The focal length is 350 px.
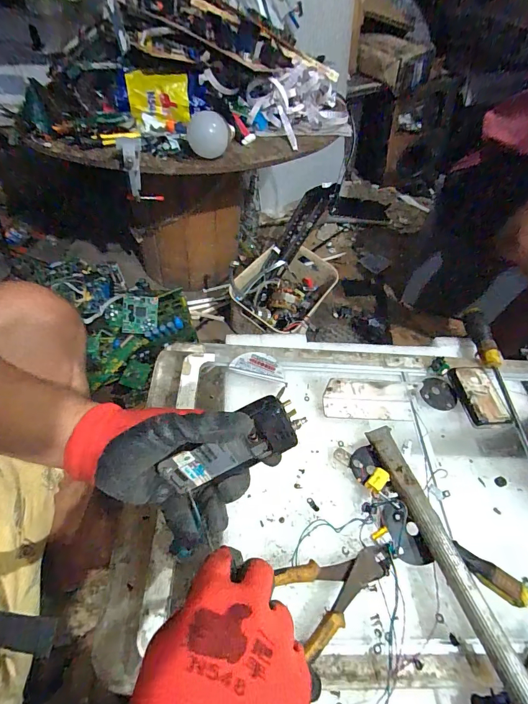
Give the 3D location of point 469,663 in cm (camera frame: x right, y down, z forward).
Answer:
(20.3, 30.6, 35.5)

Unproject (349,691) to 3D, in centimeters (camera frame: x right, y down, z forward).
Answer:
(8.2, 32.3, 34.5)

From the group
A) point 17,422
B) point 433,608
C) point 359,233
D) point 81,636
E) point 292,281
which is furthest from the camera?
point 359,233

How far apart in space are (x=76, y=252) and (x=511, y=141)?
119.5 centimetres

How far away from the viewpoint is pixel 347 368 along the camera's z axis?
570mm

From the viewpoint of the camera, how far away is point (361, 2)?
122.8 centimetres

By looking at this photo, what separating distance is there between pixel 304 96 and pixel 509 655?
836 mm

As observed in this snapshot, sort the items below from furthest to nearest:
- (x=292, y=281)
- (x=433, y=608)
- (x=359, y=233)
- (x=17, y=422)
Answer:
(x=359, y=233), (x=292, y=281), (x=433, y=608), (x=17, y=422)

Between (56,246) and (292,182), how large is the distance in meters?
0.85

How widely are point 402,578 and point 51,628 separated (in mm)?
333

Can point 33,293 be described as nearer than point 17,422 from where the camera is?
No

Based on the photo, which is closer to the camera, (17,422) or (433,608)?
(17,422)

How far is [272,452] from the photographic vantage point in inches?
12.63

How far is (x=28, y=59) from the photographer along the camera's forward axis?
1.843 feet

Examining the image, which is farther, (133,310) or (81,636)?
(133,310)

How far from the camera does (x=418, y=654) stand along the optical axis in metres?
0.35

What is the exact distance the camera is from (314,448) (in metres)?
0.47

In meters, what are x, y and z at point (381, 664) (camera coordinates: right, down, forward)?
(0.113, 0.299, 0.346)

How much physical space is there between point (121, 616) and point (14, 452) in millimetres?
199

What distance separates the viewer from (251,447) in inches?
12.40

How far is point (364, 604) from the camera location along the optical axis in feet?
1.23

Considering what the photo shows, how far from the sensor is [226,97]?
0.61m

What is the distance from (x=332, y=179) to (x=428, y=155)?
617mm
